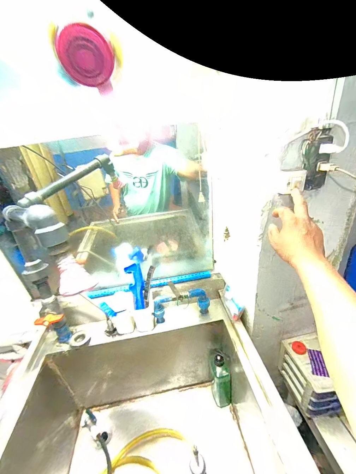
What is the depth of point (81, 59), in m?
0.287
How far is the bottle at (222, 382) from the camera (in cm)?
79.1
